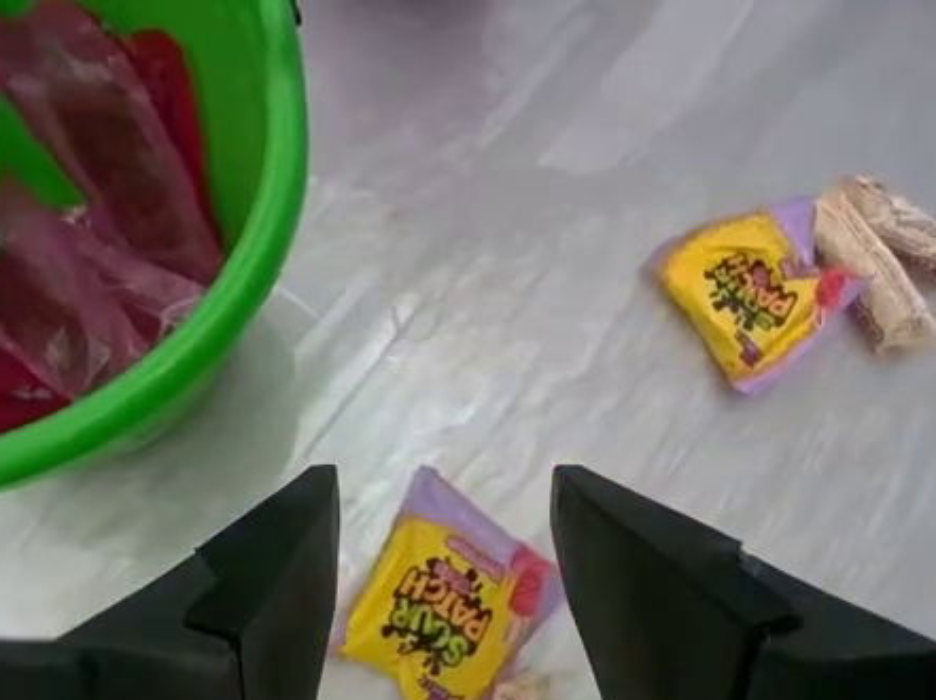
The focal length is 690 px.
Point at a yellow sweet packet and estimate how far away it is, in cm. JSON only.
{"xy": [431, 616], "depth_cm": 23.8}
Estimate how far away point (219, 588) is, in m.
0.068
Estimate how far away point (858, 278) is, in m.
0.300
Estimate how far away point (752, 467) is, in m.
0.291
